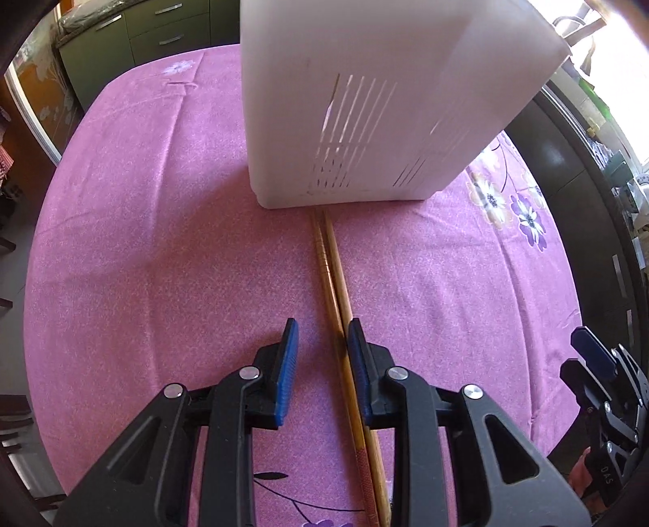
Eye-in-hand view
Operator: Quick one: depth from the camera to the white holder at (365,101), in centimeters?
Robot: 7.9 centimeters
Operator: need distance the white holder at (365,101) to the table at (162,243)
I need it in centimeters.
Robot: 13.5 centimeters
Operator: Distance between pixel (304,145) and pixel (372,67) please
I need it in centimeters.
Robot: 4.6 centimeters
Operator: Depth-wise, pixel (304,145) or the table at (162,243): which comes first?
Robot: pixel (304,145)
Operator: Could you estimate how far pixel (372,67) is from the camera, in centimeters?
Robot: 6.3 centimeters
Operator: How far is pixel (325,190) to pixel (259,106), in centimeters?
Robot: 7.0 centimeters
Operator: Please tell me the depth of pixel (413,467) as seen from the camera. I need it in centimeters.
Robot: 4.2 centimeters
